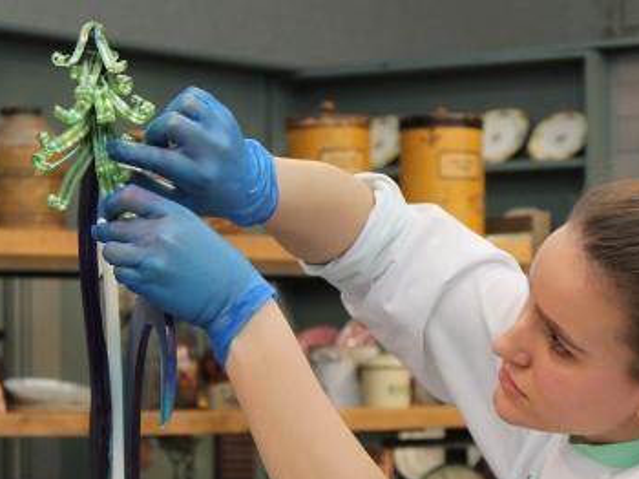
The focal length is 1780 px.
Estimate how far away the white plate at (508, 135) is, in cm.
526.2
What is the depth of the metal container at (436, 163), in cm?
370.9
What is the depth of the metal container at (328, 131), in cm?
366.8
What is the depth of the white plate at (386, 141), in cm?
534.4
